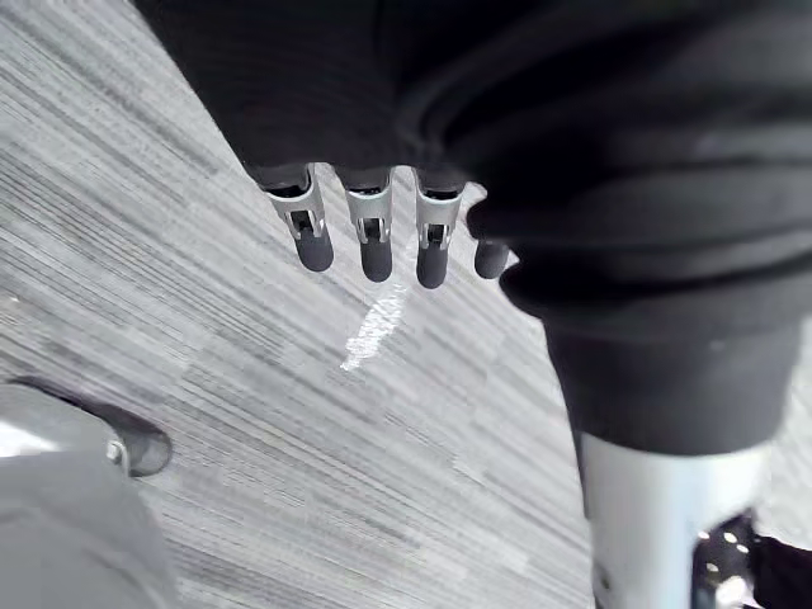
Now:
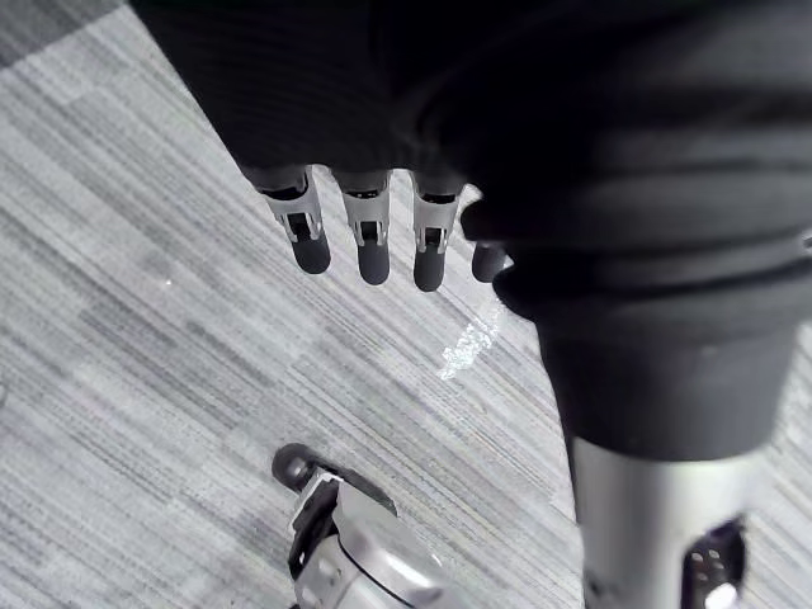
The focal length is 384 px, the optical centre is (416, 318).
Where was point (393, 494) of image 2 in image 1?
[307, 487]
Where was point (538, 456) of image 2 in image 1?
[436, 426]
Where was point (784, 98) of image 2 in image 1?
on the gripper
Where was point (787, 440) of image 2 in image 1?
hidden
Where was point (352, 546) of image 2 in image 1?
moved
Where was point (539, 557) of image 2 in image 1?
[441, 511]
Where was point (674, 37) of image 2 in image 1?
on the gripper
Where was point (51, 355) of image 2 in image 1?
out of view
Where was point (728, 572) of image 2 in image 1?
on the gripper
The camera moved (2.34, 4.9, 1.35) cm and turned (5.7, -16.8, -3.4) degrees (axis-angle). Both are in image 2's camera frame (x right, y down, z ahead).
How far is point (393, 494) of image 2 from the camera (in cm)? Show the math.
In image 1: (307, 487)
Lens distortion: small
Without the rotation = (307, 487) rotated by (-5.7, 16.8, 3.4) degrees = (409, 523)
Parallax in y = 523 − 494 = 29 px
Pixels from centre = 523 − 318 = 205 px
Depth = (focal length × move down − pixels from centre × move ahead) ÷ parallax = (384 × 4.9 − 205 × 1.35) ÷ 29 = (1881.6 − 276.75) ÷ 29 = 1604.85 ÷ 29 = 55.3 cm
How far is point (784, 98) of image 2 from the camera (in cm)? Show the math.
In image 1: it moves with the camera, so can't triangulate
Depth ≈ 4.1 cm
